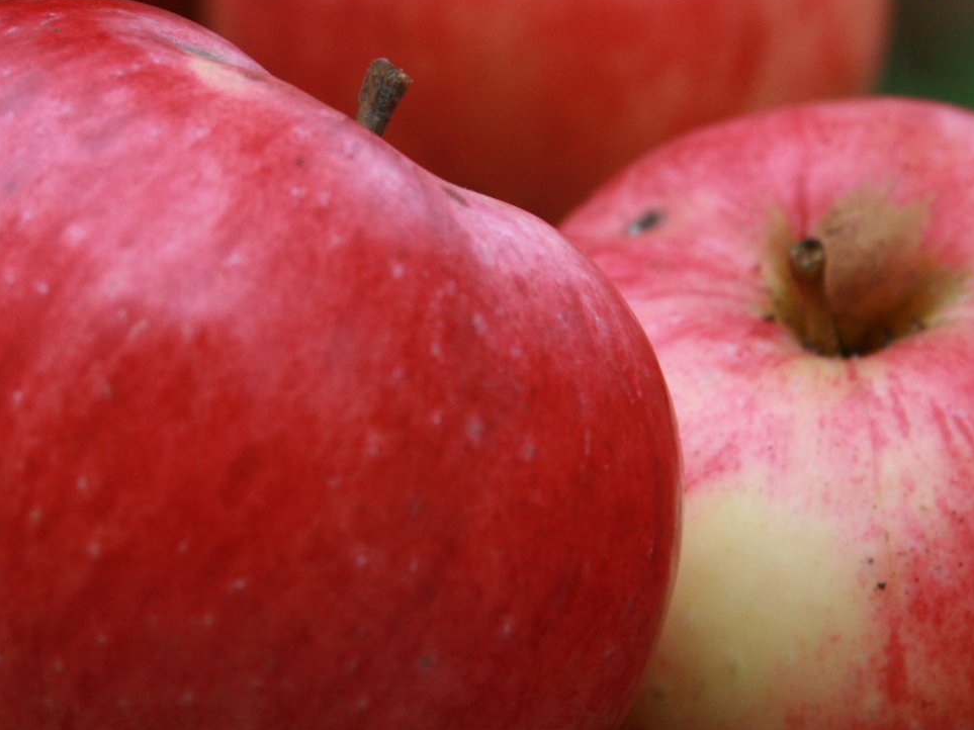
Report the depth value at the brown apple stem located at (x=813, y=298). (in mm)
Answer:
250 mm.
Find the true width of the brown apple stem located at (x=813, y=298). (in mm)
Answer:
3 mm.
